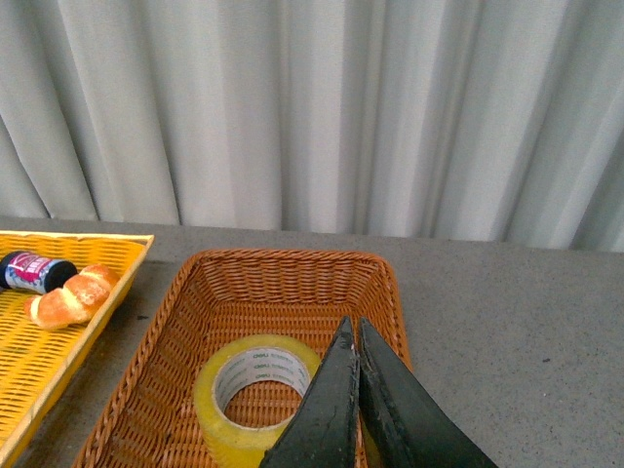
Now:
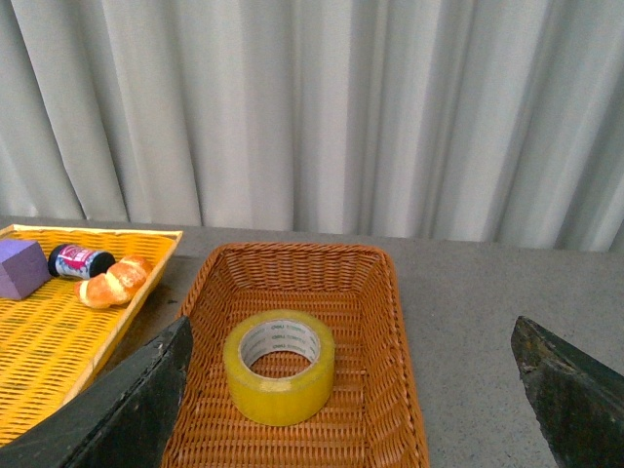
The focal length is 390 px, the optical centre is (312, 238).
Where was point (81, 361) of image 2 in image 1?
[29, 396]
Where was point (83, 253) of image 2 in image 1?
[37, 263]
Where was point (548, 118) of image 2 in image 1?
[567, 104]
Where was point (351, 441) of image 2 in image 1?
out of view
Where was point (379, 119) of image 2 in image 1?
[377, 105]
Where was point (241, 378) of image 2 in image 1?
[214, 429]
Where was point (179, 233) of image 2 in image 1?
[150, 237]
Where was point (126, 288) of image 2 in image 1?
[85, 305]
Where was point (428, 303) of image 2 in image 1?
[433, 316]
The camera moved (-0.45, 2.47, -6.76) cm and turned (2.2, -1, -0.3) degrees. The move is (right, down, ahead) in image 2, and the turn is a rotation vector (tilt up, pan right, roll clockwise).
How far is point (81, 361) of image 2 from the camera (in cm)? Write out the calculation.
Match in image 1: (29, 396)
Lens distortion: small
Without the rotation = (29, 396) rotated by (-2.2, 1, 0.3) degrees = (34, 410)
Disparity in y = 410 - 361 = 49 px
Pixels from centre = 410 - 238 = 172 px
Depth = (focal length × move down - pixels from centre × move ahead) / disparity = (390 × 2.47 - 172 × (-6.76)) / 49 = (963.3 - (-1162.72)) / 49 = 2126.02 / 49 = 43.4 cm
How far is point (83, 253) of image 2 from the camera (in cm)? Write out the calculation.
Match in image 1: (37, 263)
Lens distortion: small
Without the rotation = (37, 263) rotated by (-2.2, 1, 0.3) degrees = (46, 276)
Disparity in x = 46 - 83 = -37 px
Pixels from centre = 46 - 312 = -266 px
Depth = (focal length × move right - pixels from centre × move ahead) / disparity = (390 × (-0.45) - (-266) × (-6.76)) / (-37) = (-175.5 - 1798.16) / (-37) = -1973.66 / (-37) = 53.3 cm
